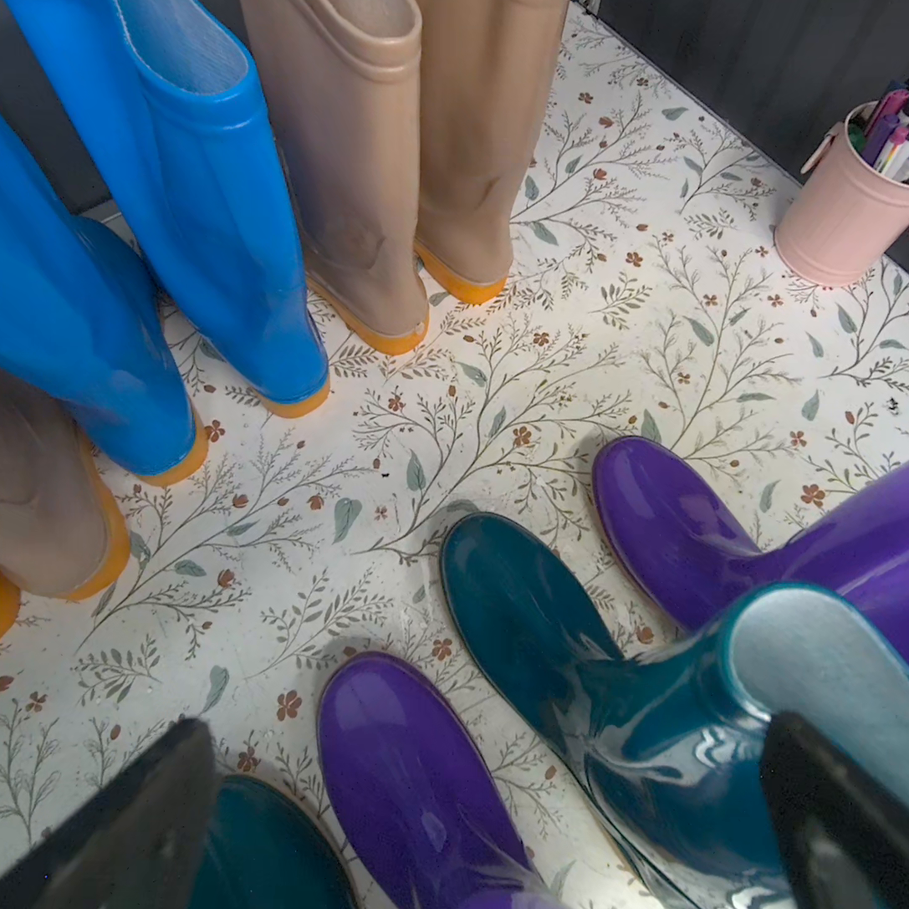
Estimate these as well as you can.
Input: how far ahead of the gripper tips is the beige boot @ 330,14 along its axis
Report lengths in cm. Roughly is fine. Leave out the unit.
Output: 22
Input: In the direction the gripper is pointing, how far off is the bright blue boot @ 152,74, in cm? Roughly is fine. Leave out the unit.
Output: 18
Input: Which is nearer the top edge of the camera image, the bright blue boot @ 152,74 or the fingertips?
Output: the bright blue boot @ 152,74
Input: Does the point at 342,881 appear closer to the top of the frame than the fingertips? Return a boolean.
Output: false
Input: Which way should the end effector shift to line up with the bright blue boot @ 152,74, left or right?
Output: left
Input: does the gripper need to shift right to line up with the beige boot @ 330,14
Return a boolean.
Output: false
